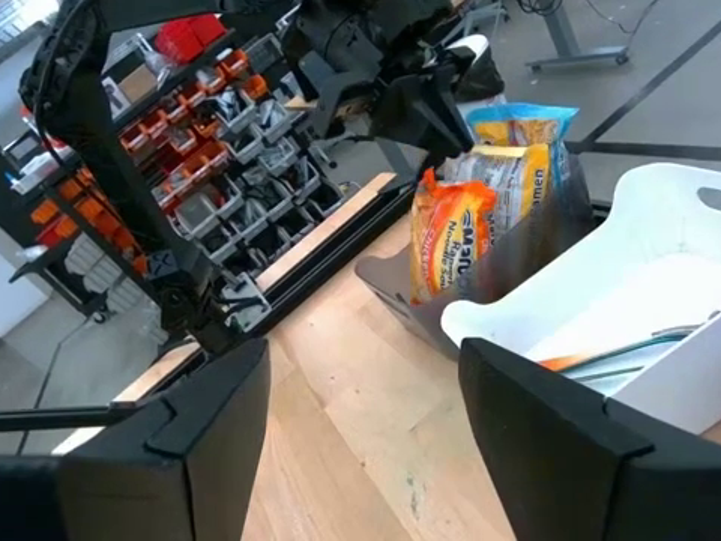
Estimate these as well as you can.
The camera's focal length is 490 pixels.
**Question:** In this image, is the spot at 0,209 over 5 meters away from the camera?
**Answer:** nope

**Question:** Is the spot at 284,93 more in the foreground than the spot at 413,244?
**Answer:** nope

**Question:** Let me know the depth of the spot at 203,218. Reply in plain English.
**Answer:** Measured from the camera, the spot at 203,218 is 2.16 meters away.

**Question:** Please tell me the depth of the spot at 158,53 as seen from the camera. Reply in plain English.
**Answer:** The camera sees the spot at 158,53 at a depth of 2.00 meters.

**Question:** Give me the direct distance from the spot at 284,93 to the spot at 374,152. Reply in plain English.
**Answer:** distance from the spot at 284,93 to the spot at 374,152 is roughly 1.31 meters

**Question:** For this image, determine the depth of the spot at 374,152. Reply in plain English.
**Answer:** In camera coordinates, the spot at 374,152 has a depth of 3.44 meters.

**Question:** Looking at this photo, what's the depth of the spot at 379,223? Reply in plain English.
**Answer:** In this image, the depth of the spot at 379,223 is roughly 0.70 meters.

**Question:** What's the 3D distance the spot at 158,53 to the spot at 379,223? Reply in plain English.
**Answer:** The spot at 379,223 lies at a distance from the spot at 158,53 of about 1.80 meters.

